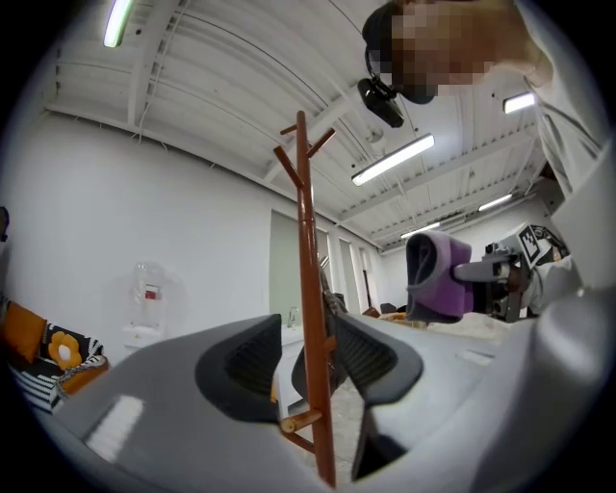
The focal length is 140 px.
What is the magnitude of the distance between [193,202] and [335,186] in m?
2.034

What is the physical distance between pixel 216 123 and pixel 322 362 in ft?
6.893

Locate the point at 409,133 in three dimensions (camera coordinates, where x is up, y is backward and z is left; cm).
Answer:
(146.4, -139.4, -128.3)

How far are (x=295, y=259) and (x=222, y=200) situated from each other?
4.118ft

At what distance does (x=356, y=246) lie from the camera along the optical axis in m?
3.799

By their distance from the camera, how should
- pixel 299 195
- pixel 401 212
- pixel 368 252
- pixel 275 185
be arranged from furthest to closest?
pixel 368 252
pixel 401 212
pixel 275 185
pixel 299 195

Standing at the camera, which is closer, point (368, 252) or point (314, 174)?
point (314, 174)

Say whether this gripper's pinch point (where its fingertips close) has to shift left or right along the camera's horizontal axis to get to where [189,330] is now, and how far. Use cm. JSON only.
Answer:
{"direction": "left", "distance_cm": 103.7}

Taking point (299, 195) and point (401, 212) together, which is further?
point (401, 212)

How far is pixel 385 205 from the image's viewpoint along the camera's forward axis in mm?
2911

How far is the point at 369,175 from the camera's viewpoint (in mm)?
1742

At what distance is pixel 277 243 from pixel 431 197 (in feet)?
11.161

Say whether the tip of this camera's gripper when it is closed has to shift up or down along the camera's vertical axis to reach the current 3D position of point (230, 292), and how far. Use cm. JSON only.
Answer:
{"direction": "down", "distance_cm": 41.7}

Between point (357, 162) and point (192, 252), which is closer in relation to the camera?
point (192, 252)

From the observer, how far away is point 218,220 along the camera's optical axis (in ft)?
4.651

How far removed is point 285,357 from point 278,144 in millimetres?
2243

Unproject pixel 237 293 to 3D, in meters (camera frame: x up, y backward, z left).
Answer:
(-0.492, -1.350, 0.756)

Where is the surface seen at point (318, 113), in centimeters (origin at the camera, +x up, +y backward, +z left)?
(141.1, -122.9, -7.3)

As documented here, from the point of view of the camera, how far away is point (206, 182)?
4.619 feet

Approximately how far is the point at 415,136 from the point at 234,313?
119.61 inches

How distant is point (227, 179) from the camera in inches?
64.43

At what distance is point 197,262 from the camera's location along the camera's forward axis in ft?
3.786

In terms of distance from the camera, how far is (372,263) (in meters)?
4.071

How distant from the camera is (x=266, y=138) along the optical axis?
1454 mm

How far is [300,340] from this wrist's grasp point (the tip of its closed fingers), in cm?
132.9

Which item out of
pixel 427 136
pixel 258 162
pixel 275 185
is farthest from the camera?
pixel 275 185

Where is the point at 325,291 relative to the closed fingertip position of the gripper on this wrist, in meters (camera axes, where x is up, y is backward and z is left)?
(-0.023, -0.123, -0.016)
